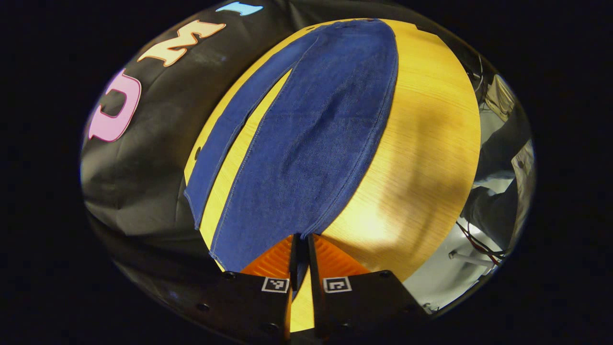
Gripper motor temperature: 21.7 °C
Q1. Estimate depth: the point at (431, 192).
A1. Roughly 3.4 inches.

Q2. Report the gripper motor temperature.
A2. The gripper motor temperature is 21.7 °C.

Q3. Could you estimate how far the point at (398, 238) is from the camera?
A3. I'd estimate 3.6 inches.

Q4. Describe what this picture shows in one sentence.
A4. A fisheye view from a gripper with orange fingers shows what looks like a pair of blue denim trousers laid on a yellowish wooden surface, with colourful letters on a black covering to the upper left.

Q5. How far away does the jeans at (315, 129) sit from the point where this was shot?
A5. The depth is 6.3 inches.

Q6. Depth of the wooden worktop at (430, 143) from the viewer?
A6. Looks like 3.7 inches.

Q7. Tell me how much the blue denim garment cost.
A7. I can't tell its price from the photo.

